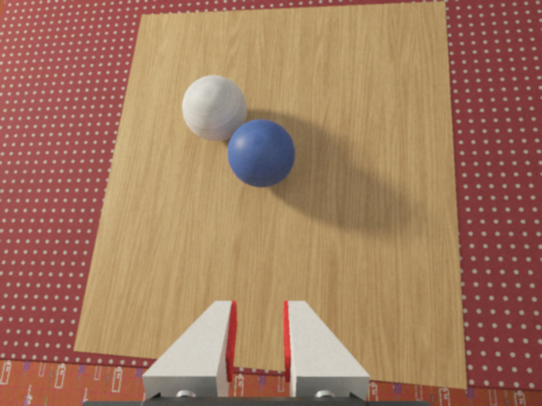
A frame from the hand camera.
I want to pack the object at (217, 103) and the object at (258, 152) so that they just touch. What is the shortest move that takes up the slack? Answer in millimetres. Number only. 7
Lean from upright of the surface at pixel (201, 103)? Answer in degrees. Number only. 68
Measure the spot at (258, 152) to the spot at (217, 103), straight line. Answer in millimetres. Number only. 69
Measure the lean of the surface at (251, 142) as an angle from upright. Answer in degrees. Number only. 82
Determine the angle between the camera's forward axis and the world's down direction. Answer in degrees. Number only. 19
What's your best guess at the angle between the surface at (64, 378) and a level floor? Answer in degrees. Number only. 0
